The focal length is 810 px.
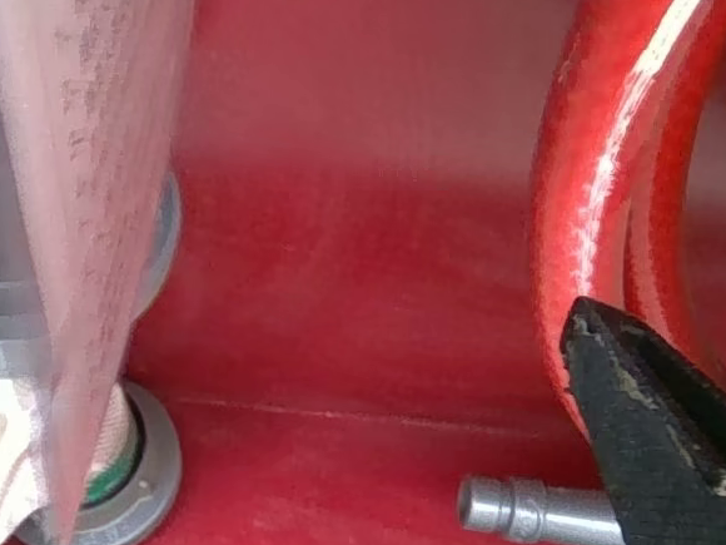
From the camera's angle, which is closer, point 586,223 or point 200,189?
point 586,223

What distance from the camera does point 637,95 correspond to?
149 mm

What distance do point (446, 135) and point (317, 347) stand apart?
0.167m

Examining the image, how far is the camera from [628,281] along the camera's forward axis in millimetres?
212

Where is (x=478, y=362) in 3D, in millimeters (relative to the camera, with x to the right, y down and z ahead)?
(60, 49, 455)

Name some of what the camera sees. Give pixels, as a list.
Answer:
- card [65, 142]

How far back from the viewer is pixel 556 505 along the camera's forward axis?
0.419 m

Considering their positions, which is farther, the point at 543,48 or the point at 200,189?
the point at 200,189

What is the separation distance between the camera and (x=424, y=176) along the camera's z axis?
328 mm

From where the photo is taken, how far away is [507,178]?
330 mm

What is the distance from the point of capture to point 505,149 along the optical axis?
1.037 ft

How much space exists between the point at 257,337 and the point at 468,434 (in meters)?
0.160

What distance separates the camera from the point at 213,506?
46.4cm

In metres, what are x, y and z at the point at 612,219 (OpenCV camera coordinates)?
(0.047, -0.010, 0.171)

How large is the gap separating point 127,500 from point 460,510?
17.5 centimetres

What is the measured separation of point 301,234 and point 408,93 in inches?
3.53

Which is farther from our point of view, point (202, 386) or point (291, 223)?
point (202, 386)

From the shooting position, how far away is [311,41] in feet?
0.892
